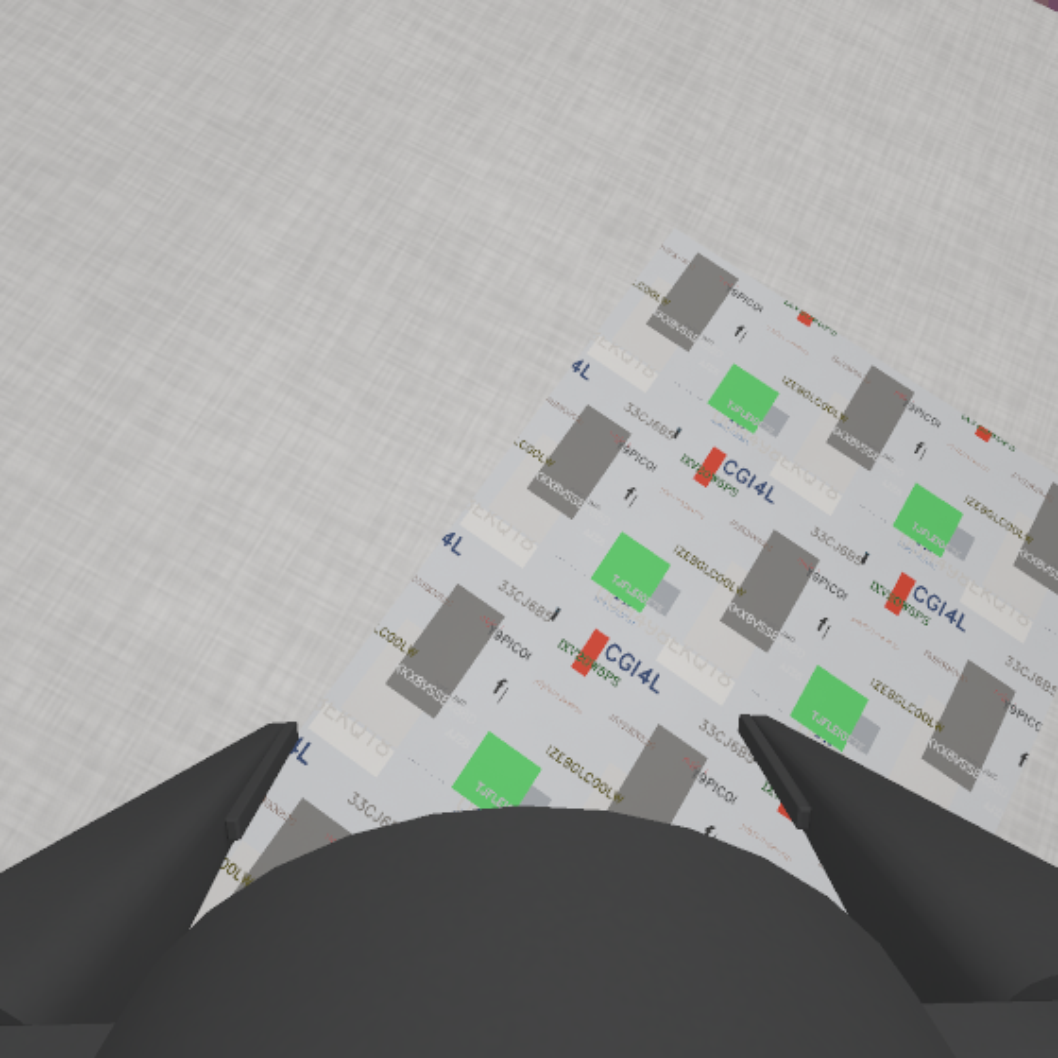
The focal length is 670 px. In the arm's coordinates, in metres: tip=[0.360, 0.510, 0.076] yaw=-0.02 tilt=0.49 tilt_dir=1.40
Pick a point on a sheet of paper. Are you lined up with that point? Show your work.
Sheet of paper: at (699, 596)
Going straight down, the gripper lands at: (501, 714)
Offset right in the image ≈ 0.070 m
Offset up in the image ≈ 0.039 m
Image right, in the arm's axes = (cos(yaw), sin(yaw)) = (cos(-0.02), sin(-0.02)) = (1.000, -0.020)
Image up, in the arm's axes = (-sin(yaw), cos(yaw)) = (0.020, 1.000)
Move = offset right × image right + offset up × image up = 0.070 × (1.000, -0.020) + 0.039 × (0.020, 1.000) = (0.071, 0.038) m
New position = tip + move = (0.360, 0.510) + (0.071, 0.038) = (0.431, 0.548) m
Length of the move = √(0.071² + 0.038²) = 0.081 m
Lined up (within 0.02 m)? 0.081 ≥ 0.02, so no
